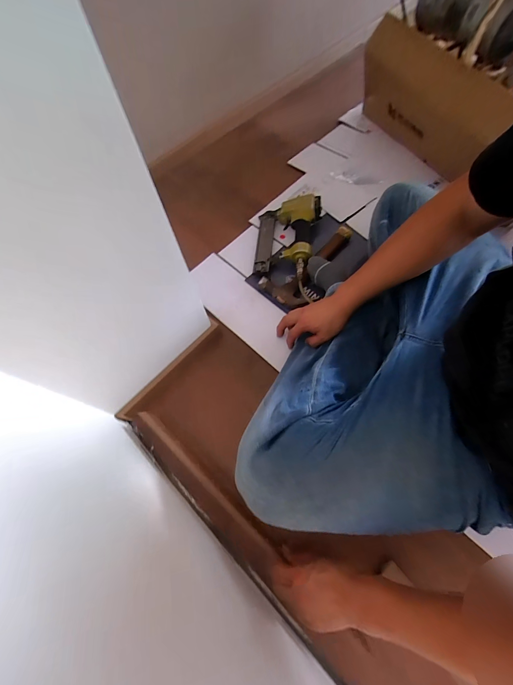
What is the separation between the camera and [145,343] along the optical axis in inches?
23.68

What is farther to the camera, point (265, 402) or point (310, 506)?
point (265, 402)

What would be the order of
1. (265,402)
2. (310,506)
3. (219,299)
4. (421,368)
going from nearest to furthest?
(310,506) → (421,368) → (265,402) → (219,299)

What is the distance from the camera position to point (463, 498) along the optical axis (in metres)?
0.398

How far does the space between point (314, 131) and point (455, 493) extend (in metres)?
1.440

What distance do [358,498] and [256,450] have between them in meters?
0.141

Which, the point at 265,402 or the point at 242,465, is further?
the point at 265,402

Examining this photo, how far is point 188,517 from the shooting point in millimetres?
536

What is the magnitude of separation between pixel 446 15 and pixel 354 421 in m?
1.062

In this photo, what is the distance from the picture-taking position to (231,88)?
0.936m

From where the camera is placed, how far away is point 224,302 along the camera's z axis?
0.705 meters

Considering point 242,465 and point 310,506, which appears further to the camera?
point 242,465

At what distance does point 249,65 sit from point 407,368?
1024 millimetres

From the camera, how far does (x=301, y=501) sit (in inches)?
14.44

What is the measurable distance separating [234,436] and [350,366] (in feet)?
0.930

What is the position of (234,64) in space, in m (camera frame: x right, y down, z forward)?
(-0.063, -0.799, 0.850)

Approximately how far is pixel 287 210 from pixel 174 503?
2.401 feet

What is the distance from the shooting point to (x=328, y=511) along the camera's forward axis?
371 mm

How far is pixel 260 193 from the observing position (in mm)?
967

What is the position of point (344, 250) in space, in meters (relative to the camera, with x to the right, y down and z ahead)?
(0.239, -0.248, 0.799)

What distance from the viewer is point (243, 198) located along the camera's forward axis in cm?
94.5

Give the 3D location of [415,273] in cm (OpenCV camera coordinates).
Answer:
(27.8, -12.1, 51.8)

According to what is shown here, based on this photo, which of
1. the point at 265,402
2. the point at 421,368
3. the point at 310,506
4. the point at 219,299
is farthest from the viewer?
the point at 219,299
